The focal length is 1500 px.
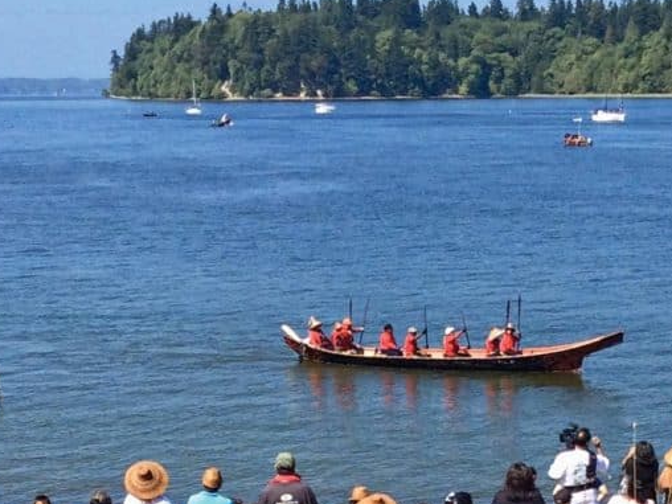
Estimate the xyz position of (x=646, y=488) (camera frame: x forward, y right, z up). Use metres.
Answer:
(13.56, 2.85, -2.18)

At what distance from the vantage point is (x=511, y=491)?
43.1 feet

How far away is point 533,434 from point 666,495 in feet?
55.8

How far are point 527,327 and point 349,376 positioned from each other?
29.2ft

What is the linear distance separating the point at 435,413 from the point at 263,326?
40.7 feet

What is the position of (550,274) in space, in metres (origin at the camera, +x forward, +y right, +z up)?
(55.48, 8.00, -0.83)

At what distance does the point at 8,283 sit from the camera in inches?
2171

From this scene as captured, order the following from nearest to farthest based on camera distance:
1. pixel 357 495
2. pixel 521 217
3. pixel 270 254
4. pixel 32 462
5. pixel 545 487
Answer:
pixel 357 495
pixel 545 487
pixel 32 462
pixel 270 254
pixel 521 217

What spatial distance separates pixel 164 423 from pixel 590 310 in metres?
19.0

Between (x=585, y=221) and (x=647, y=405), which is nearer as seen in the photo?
(x=647, y=405)

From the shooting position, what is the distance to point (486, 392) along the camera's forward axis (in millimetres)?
35719

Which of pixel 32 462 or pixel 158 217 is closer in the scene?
pixel 32 462

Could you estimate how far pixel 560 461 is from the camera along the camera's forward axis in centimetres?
1517

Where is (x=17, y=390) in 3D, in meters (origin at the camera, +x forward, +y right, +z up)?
(36.53, -7.61, -3.35)

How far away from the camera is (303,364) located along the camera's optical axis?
39176 mm

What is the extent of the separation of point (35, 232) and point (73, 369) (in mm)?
35185

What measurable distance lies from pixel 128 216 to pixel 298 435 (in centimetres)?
4862

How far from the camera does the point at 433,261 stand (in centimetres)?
6014

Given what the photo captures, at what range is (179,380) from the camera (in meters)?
37.2

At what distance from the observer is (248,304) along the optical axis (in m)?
49.5

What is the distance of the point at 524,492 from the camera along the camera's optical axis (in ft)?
43.0

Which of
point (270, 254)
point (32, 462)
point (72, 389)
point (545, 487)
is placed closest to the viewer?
point (545, 487)
